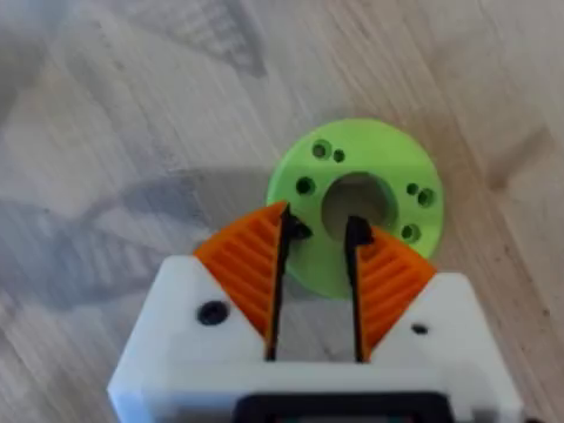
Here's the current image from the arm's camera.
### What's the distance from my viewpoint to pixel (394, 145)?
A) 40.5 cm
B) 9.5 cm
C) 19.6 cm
C)

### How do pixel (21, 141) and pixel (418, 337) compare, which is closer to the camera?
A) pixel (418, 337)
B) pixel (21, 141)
A)

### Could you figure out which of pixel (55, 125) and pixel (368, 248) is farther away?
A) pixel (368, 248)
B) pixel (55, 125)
B)

